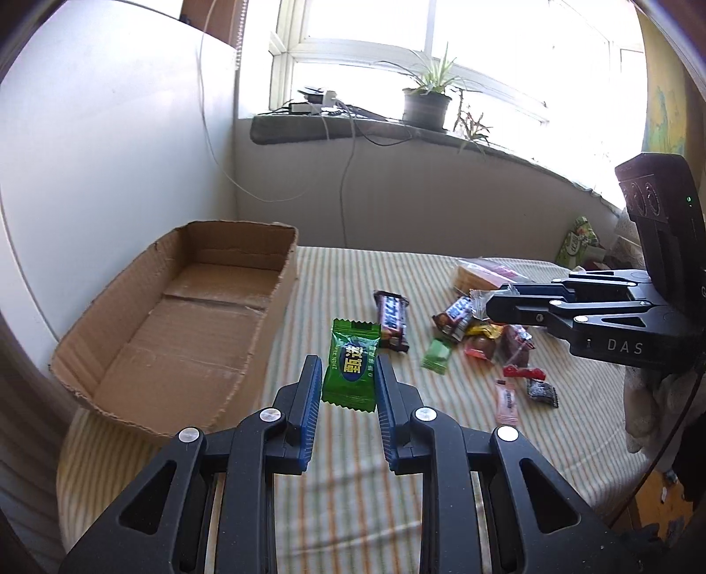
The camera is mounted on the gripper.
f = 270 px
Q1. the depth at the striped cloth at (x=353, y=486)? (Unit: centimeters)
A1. 14.7

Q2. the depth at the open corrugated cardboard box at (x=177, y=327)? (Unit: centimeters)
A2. 23.8

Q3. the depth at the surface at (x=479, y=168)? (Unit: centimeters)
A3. 65.5

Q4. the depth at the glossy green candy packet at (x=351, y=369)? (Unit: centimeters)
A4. 12.2

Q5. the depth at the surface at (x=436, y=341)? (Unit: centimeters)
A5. 26.4

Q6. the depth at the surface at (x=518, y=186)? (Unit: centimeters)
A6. 69.0

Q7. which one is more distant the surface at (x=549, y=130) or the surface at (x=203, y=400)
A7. surface at (x=549, y=130)

